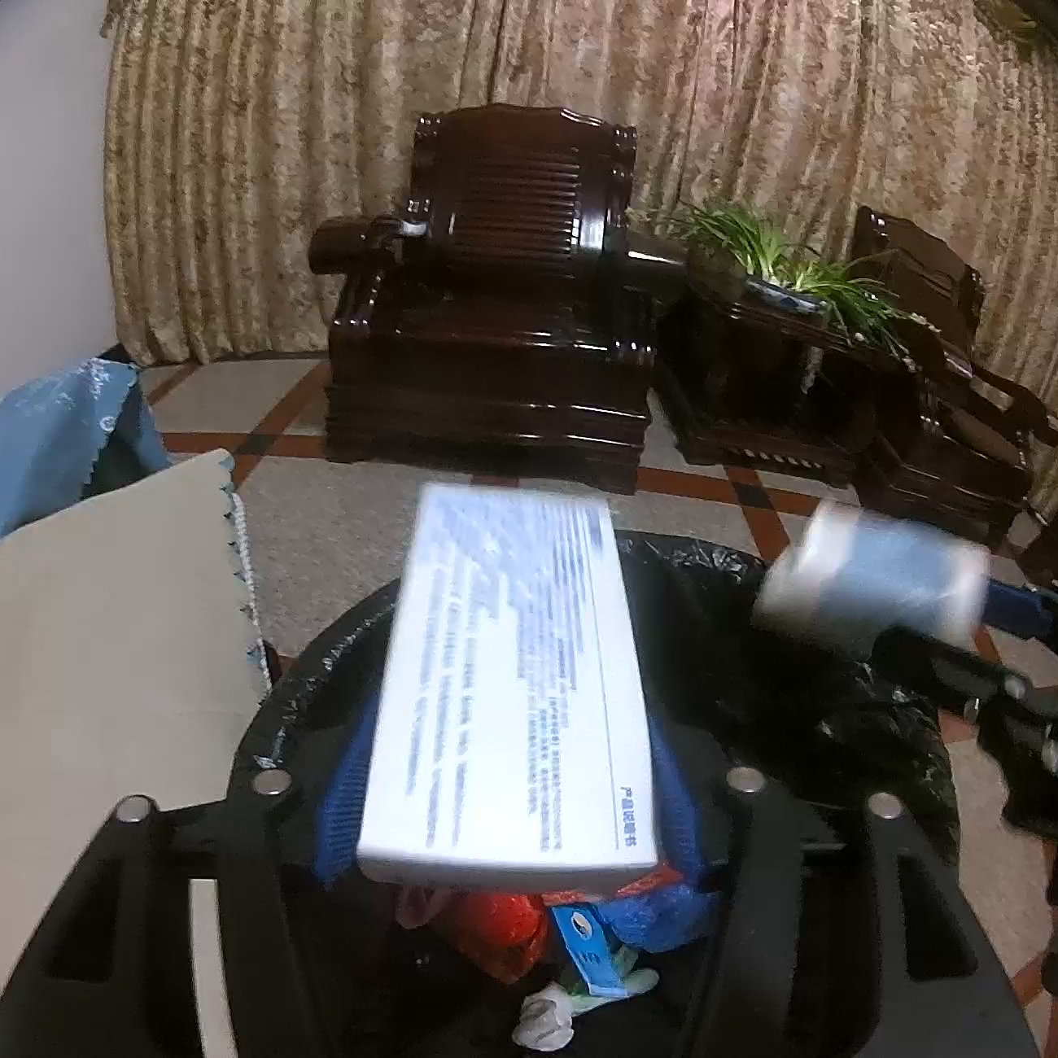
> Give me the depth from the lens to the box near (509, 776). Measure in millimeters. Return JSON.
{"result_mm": 85}
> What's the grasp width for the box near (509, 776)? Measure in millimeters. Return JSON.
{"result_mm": 53}
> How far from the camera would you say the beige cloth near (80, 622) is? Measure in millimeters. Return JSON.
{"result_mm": 245}
